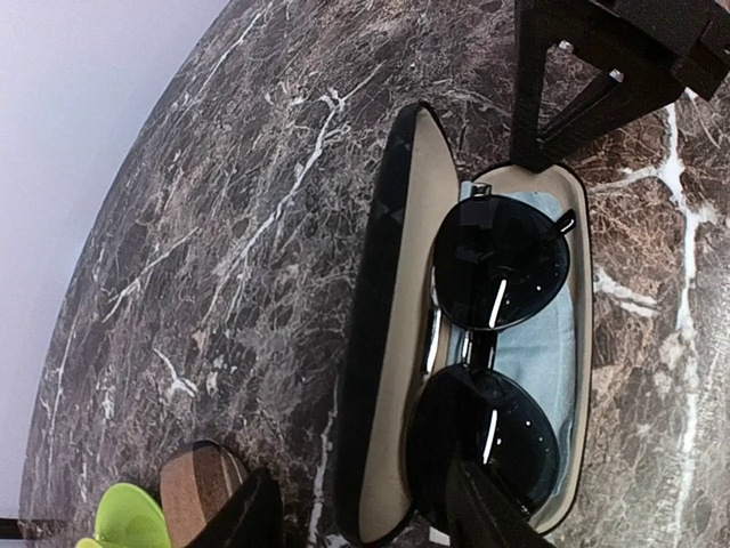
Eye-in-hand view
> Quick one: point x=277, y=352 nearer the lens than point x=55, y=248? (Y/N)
Y.
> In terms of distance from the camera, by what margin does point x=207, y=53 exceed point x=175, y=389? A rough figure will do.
~8 inches.
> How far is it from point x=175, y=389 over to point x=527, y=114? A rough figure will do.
~11 inches.
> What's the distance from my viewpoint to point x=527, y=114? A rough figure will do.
~5 inches.
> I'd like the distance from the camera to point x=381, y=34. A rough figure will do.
~11 inches.
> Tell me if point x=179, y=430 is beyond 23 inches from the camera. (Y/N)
N.
